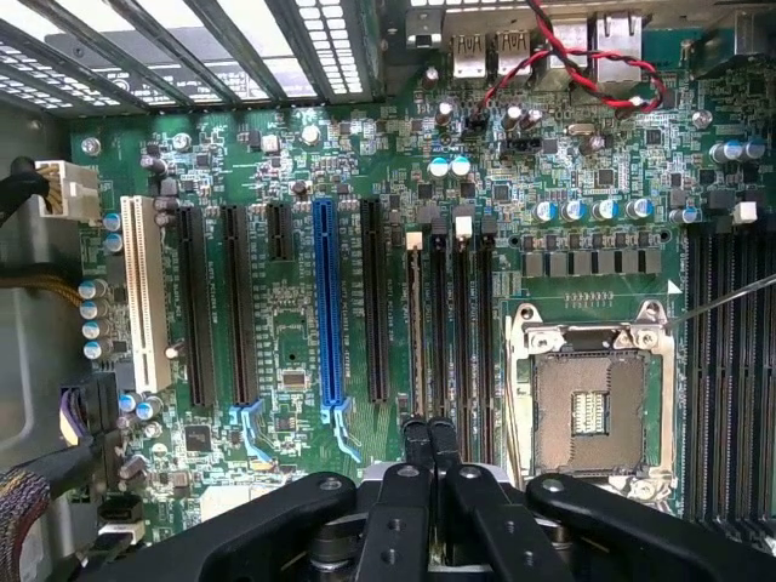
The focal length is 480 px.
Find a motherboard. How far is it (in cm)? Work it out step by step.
Location: (313, 278)
Edges: (85, 302), (707, 270)
Span in pixels = √((707 − 85)² + (302 − 270)²) = 623 px
Actual span ≈ 27.5 cm
Distance from the camera = focal length × actual span / span in pixels = 480 × 27.5 / 623 = 21.2 cm
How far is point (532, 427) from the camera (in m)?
0.217
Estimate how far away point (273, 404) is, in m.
0.222
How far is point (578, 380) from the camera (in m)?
0.214
